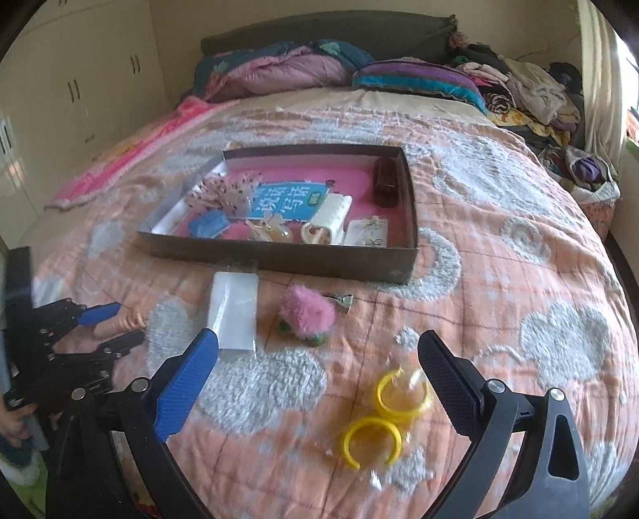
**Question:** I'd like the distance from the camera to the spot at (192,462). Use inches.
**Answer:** 4.7

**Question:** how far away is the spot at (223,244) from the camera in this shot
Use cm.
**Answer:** 21.2

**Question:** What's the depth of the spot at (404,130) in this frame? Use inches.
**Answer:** 19.6

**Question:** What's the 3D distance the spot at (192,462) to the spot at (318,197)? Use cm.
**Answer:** 30.1

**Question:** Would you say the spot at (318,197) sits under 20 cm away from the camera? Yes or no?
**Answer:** No.

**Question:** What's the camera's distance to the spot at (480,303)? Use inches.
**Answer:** 7.1

